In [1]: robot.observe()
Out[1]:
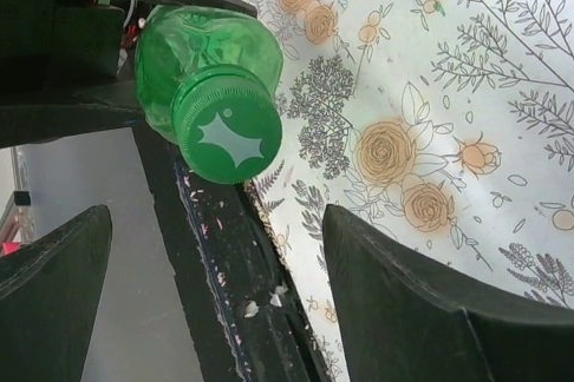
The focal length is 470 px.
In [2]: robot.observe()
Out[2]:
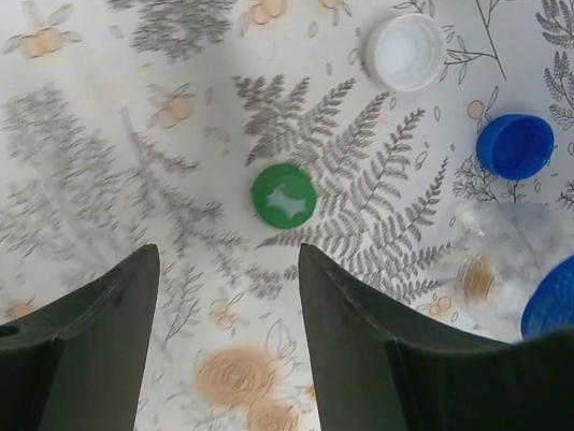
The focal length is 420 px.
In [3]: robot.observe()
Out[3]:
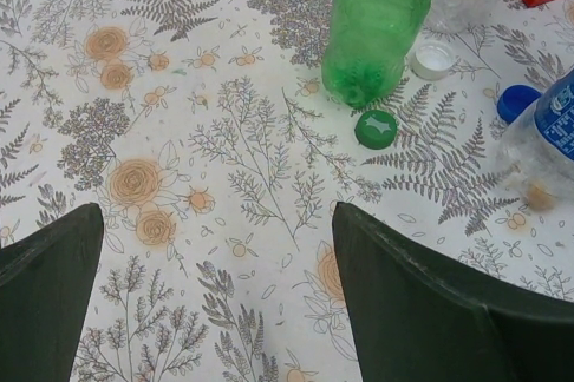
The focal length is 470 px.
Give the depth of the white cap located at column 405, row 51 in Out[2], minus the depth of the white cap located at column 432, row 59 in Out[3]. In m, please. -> -0.194 m
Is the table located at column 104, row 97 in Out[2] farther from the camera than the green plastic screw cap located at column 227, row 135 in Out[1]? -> Yes
